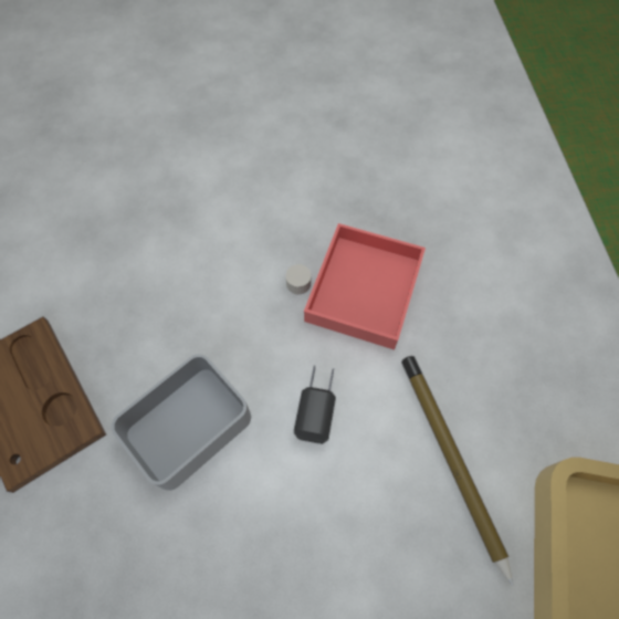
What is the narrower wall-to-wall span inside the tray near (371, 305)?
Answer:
approximately 6.4 centimetres
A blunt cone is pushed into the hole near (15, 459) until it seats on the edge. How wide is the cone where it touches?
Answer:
approximately 0.7 centimetres
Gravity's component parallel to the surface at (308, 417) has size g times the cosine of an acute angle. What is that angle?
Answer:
approximately 87 degrees
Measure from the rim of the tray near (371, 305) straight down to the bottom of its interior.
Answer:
approximately 1.6 centimetres
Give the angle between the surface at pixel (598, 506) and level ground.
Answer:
approximately 0 degrees
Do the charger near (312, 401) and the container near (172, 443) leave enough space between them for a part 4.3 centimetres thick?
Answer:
no
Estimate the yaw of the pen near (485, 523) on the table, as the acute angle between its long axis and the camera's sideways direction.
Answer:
approximately 71 degrees
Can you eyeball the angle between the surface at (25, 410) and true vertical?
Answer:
approximately 90 degrees
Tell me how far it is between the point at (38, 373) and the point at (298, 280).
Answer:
approximately 19.2 centimetres
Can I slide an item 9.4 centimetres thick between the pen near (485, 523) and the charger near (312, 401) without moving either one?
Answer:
no
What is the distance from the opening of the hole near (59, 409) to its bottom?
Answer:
approximately 0.6 centimetres
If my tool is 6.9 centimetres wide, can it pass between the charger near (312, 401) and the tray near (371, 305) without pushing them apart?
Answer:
no
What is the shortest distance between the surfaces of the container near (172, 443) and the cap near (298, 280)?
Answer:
approximately 8.1 centimetres
